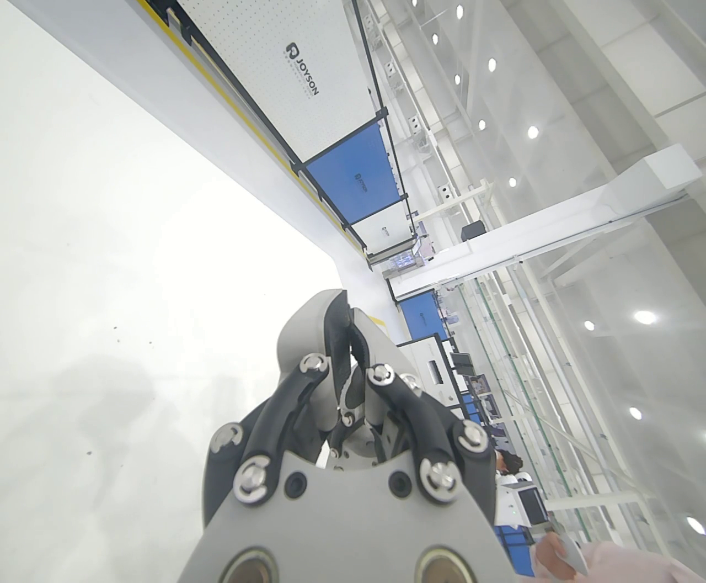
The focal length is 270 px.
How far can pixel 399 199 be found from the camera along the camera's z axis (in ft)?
9.310

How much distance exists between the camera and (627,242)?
273.2cm

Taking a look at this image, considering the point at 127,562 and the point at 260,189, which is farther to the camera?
the point at 260,189

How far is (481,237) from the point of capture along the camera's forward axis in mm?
3158

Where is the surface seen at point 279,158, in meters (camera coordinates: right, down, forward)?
(-0.587, -1.256, 2.070)

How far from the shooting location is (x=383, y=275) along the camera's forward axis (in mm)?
4171

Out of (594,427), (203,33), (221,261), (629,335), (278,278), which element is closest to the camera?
(221,261)

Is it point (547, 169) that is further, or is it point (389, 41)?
point (389, 41)

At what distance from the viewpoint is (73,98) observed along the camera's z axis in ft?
0.734

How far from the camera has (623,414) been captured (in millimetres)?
3494

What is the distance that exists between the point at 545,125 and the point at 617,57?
1129 mm

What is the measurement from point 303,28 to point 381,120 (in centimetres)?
79.7

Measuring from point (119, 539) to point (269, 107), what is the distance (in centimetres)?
229.9

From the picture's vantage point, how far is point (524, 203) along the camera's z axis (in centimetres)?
394.8

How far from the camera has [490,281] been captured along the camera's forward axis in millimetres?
4967

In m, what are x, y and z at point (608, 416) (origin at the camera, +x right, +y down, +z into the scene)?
(3.957, 1.646, 3.708)

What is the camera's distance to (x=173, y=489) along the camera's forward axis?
203 mm

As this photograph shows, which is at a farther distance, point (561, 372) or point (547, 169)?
point (561, 372)

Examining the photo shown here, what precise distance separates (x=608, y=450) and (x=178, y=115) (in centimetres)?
623.7

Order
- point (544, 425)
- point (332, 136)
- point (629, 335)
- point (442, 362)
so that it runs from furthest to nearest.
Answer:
point (544, 425)
point (629, 335)
point (332, 136)
point (442, 362)

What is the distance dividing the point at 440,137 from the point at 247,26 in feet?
15.491

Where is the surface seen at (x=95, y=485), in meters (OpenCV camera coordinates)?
(-0.172, 0.119, 0.161)

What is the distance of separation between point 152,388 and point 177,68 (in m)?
1.858
